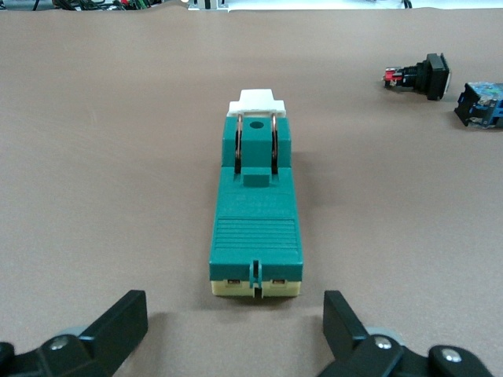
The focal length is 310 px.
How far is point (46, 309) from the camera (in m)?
0.15
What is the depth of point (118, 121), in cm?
28.9
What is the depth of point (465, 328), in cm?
14.4
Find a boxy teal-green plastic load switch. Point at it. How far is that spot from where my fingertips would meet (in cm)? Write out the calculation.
Where the fingertips would meet: at (234, 306), depth ≈ 16.4 cm
Boxy teal-green plastic load switch: at (255, 254), depth ≈ 14.0 cm
Ahead = object depth - fingertip depth = 14.0 - 16.4 = -2.4 cm
Right of the fingertips ≈ 1.1 cm
Down from the fingertips ≈ -3.3 cm
Straight-line distance = √(ahead² + right² + down²) = √((-2.4)² + 1.1² + (-3.3)²) = 4.2 cm
